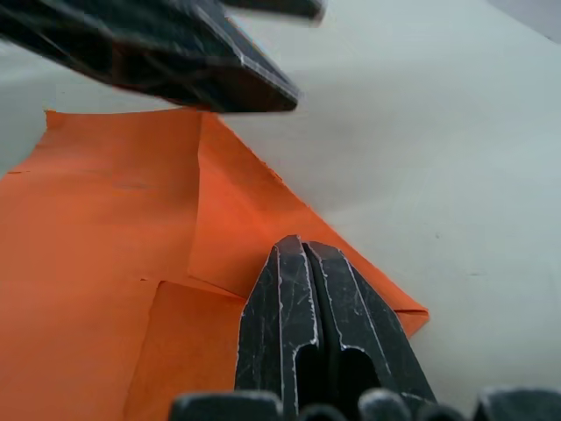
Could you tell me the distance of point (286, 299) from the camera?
6.5 centimetres

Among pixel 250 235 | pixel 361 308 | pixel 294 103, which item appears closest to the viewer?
pixel 361 308

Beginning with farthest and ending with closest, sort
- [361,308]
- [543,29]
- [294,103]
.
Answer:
[543,29], [294,103], [361,308]

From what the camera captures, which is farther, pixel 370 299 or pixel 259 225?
pixel 259 225

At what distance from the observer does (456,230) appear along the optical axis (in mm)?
110

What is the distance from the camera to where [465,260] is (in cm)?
10.3

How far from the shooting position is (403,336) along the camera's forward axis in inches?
2.45

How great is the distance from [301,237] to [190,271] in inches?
1.42

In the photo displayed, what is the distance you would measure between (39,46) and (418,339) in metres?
0.114

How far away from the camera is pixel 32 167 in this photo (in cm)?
12.9

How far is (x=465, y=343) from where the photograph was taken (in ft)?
0.291

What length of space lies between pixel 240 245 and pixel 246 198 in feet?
0.061

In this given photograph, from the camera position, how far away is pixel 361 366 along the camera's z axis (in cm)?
5.7

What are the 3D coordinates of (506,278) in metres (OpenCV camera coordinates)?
(0.066, 0.021, 0.099)

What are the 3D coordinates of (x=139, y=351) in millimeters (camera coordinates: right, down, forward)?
(-35, 36, 85)

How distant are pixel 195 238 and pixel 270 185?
1.28 inches

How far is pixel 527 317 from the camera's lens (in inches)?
3.63

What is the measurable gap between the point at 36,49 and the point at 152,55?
27 mm

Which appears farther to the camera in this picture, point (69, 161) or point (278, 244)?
point (69, 161)

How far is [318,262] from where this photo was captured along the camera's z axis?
0.243ft

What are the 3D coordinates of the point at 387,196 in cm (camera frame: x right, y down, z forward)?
(3.7, -0.4, 11.9)

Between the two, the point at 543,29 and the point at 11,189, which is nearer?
the point at 11,189

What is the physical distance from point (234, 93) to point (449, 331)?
0.272 ft
